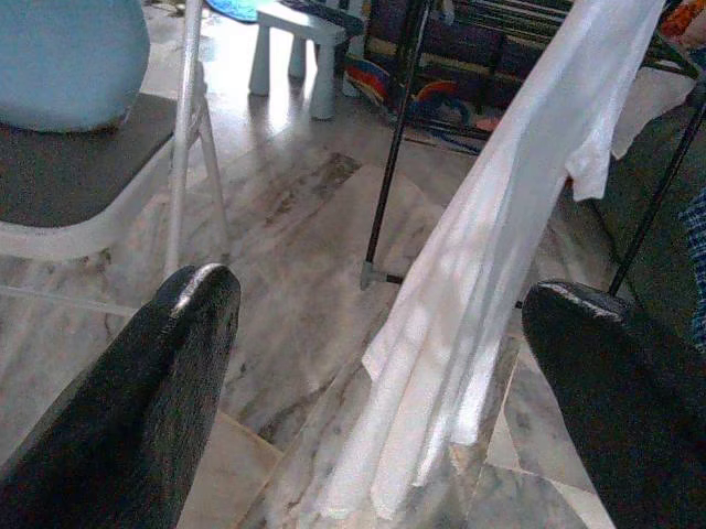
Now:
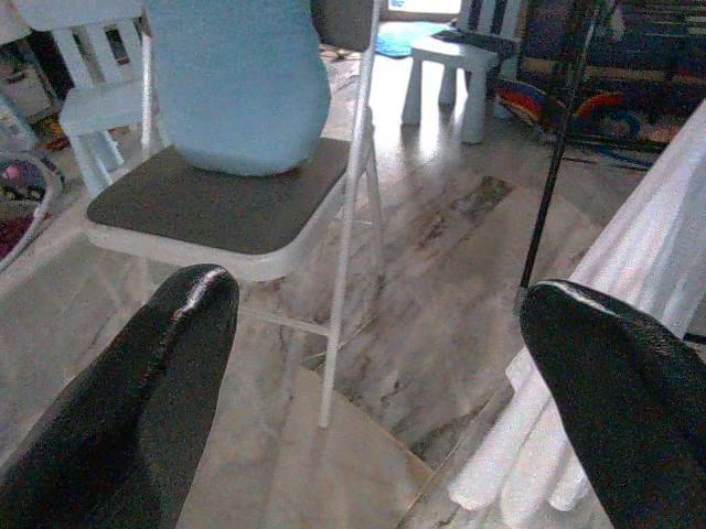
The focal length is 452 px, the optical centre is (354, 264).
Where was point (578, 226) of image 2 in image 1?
[418, 203]
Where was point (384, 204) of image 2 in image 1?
[229, 177]
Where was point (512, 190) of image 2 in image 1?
[359, 167]
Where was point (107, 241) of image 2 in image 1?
out of view
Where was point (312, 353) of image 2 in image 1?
hidden
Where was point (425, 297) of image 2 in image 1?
[272, 274]
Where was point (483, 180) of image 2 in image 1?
[332, 156]
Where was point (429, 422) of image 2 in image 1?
[277, 403]
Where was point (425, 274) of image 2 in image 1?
[272, 252]
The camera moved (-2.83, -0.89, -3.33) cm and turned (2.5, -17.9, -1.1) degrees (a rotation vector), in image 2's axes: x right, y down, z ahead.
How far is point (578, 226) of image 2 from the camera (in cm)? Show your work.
Match in image 1: (418, 203)
Lens distortion: small
Without the rotation = (418, 203) rotated by (-2.5, 17.9, 1.1) degrees = (574, 221)
Disparity in y = 221 − 226 = -5 px, too small to triangulate
Depth ≈ 114.6 cm
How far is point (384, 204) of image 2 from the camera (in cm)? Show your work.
Match in image 1: (229, 177)
Lens distortion: small
Without the rotation = (229, 177) rotated by (-2.5, 17.9, 1.1) degrees = (375, 199)
Disparity in x = 375 − 384 = -9 px, too small to triangulate
Depth ≈ 124.8 cm
